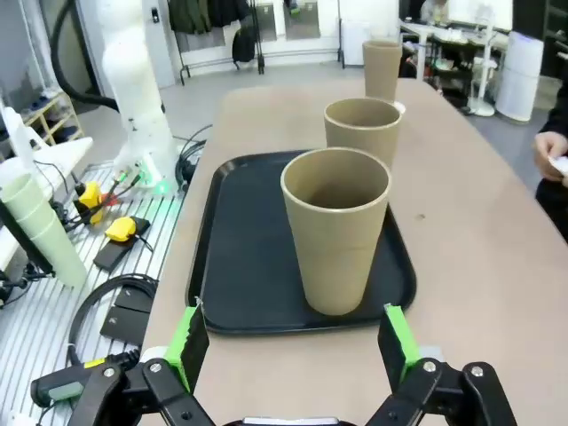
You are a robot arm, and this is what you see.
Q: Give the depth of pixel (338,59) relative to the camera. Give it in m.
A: 3.756m
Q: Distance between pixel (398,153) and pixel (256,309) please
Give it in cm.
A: 38.5cm
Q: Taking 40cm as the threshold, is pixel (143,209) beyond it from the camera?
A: yes
